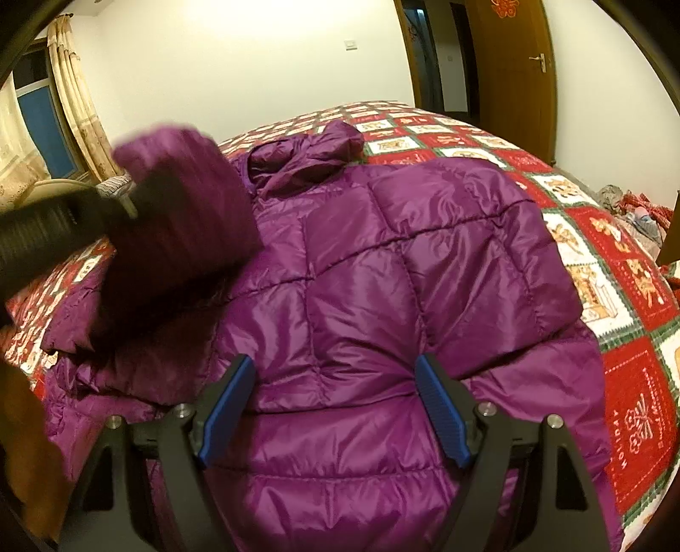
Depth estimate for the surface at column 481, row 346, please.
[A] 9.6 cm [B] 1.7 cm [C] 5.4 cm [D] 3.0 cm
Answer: A
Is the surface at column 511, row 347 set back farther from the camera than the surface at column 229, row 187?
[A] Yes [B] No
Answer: B
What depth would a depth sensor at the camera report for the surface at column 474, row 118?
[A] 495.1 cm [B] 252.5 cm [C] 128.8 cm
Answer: B
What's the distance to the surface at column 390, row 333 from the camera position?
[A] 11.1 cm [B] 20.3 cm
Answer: A
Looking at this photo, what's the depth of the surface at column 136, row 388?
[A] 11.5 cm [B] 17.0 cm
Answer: A
